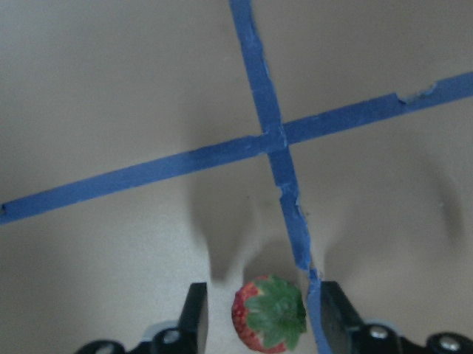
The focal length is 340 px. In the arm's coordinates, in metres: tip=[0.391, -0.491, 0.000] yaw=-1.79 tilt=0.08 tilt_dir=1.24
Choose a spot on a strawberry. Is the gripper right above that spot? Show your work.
Strawberry: at (268, 311)
Where the gripper would land: (263, 301)
Error right in the image ≈ 0.002 m
Error up in the image ≈ 0.003 m
Image right, in the arm's axes = (cos(yaw), sin(yaw)) = (cos(-1.79), sin(-1.79)) = (-0.217, -0.976)
Image up, in the arm's axes = (-sin(yaw), cos(yaw)) = (0.976, -0.217)
Move = error right × image right + error up × image up = 0.002 × (-0.217, -0.976) + 0.003 × (0.976, -0.217) = (0.002, -0.003) m
New position = tip + move = (0.391, -0.491) + (0.002, -0.003) = (0.393, -0.494) m
Length of the move = √(0.002² + (-0.003)²) = 0.004 m
Lined up (within 0.02 m)? 0.004 < 0.02, so yes
